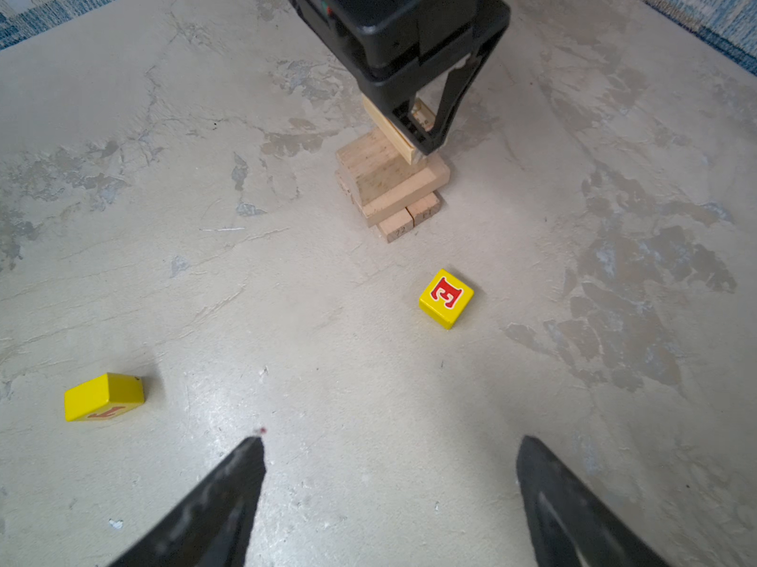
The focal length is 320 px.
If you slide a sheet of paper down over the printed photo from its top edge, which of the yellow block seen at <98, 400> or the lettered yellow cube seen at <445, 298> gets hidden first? the lettered yellow cube
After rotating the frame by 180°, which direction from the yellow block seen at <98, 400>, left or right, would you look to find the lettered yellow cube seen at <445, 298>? left
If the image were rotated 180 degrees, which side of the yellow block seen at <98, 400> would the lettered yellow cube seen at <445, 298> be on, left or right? left
